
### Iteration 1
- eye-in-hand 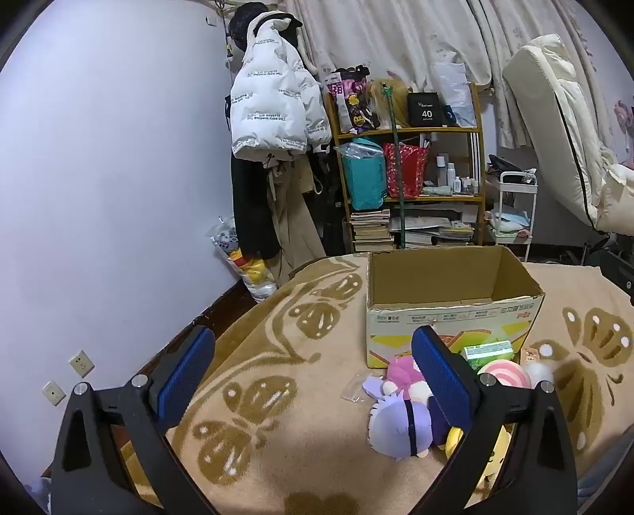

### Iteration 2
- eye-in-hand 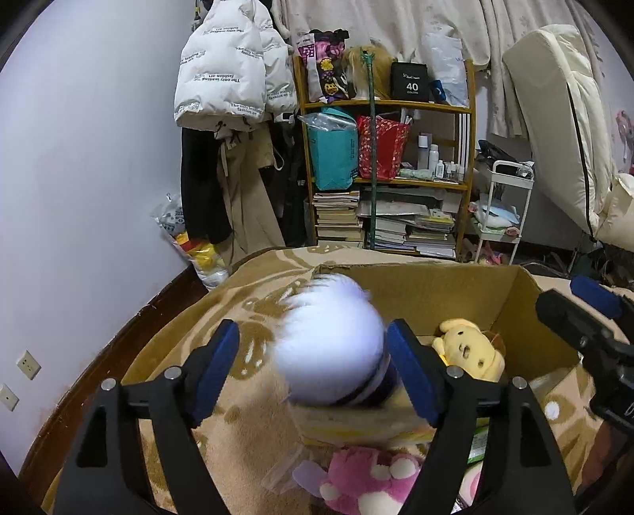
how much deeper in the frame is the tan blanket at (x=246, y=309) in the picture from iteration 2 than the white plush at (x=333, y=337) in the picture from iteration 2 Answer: Depth difference is 26.1 centimeters.
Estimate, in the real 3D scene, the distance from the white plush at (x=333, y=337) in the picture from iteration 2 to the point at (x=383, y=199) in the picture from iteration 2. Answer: approx 98.9 centimeters
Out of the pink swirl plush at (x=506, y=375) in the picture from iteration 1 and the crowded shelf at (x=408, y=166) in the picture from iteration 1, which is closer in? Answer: The pink swirl plush is closest.
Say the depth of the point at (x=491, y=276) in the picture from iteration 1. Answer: Approximately 34.6 centimeters.
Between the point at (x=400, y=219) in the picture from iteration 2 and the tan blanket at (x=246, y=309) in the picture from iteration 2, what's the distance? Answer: Just about 83.7 centimeters.
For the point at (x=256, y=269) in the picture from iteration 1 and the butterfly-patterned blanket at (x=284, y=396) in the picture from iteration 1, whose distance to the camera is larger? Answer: the point at (x=256, y=269) in the picture from iteration 1
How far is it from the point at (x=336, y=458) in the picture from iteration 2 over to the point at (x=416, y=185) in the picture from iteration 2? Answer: Around 100.4 centimeters, point to point.
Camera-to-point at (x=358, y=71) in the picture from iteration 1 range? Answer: It's 84.7 centimeters away.
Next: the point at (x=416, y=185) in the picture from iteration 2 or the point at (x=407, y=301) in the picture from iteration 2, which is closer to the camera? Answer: The point at (x=407, y=301) in the picture from iteration 2 is nearer the lens.
